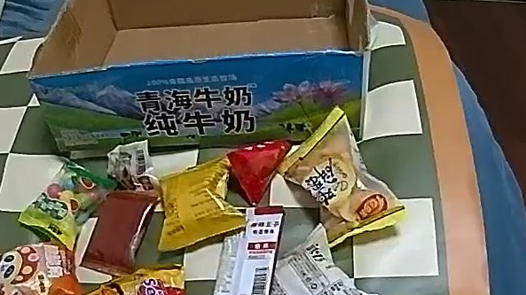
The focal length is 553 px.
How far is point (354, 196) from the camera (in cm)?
48.6
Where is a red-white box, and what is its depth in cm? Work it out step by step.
Pixel: (249, 286)
Opposite edges: (216, 277), (271, 286)
Apparent size = √((271 - 216)² + (286 - 277)²) = 56 px
Actual size ≈ 4.8 cm
Depth = focal length · actual size / apparent size = 553 · 4.8 / 56 = 47.4 cm
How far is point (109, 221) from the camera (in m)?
0.503
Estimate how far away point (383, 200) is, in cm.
48.1
